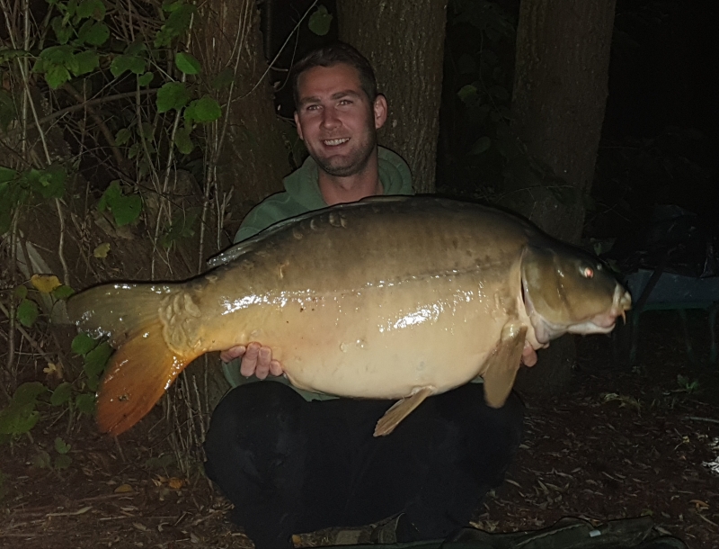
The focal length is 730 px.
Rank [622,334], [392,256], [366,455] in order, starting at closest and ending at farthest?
[392,256], [366,455], [622,334]

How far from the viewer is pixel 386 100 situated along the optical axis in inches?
94.0

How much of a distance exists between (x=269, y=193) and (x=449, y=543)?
1216 millimetres

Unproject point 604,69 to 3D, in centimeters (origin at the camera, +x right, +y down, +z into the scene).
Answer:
(100, -84, 297)

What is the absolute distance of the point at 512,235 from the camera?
169cm

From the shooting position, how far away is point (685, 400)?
333 cm

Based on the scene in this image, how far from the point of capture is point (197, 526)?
2.28 metres

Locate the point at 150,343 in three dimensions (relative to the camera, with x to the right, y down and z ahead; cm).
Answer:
(-46, 15, 160)

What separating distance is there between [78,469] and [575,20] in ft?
8.23

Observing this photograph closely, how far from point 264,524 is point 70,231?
3.74 ft

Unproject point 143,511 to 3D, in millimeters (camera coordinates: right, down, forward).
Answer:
(-688, 753, 2311)

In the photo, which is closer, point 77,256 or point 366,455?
point 366,455

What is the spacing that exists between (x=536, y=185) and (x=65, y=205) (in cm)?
168

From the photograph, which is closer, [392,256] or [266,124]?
[392,256]

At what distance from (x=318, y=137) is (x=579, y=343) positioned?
8.78 feet

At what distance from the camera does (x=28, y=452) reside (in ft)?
8.40

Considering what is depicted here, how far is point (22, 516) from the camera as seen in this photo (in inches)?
88.6

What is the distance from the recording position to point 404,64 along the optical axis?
2438 mm

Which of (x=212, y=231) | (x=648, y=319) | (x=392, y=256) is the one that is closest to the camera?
(x=392, y=256)

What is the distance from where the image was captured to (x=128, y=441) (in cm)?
256

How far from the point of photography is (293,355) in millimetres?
1648

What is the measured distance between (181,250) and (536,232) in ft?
3.71

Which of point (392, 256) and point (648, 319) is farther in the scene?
point (648, 319)
